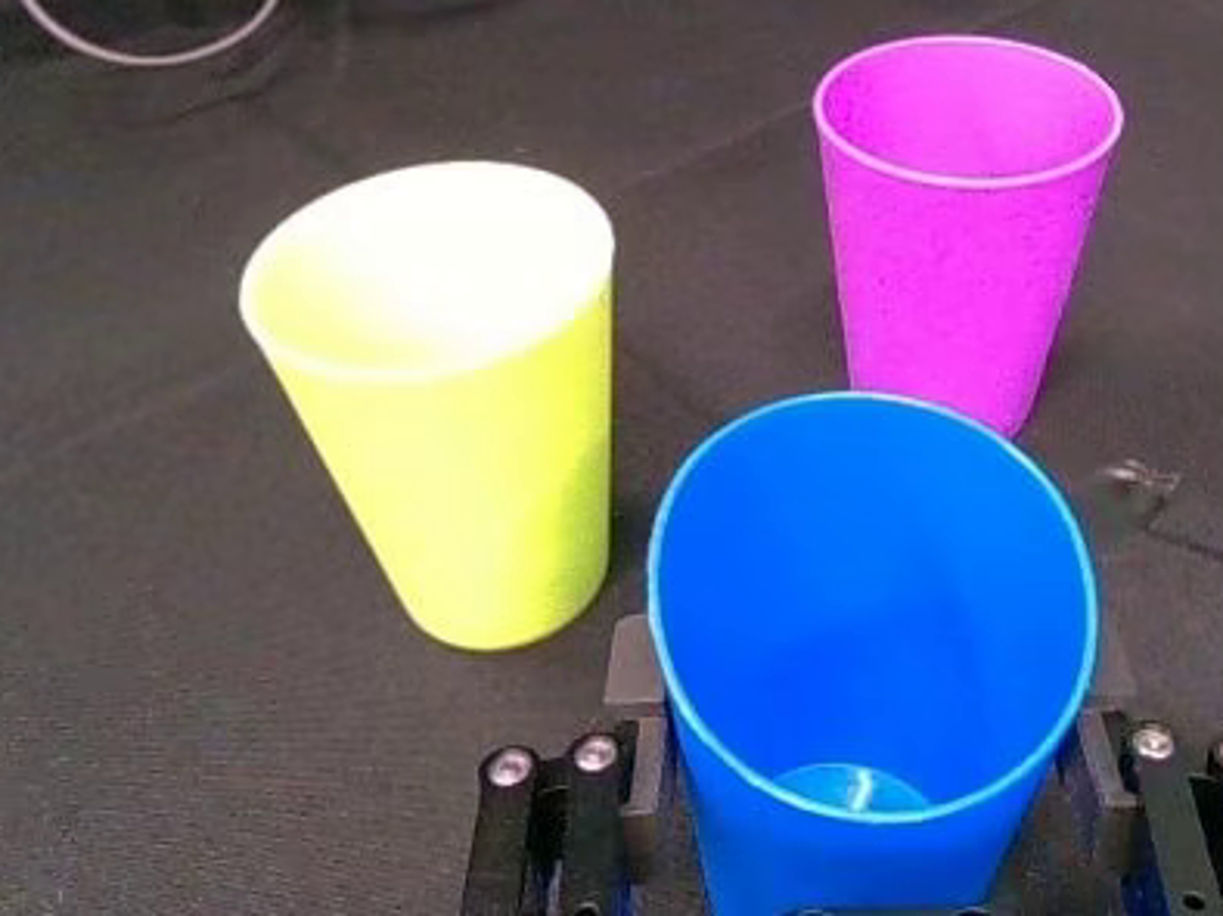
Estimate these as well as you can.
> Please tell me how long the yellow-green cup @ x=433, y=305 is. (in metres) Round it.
0.09
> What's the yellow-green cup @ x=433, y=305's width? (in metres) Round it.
0.05
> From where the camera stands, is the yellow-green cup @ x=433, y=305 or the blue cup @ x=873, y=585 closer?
blue cup
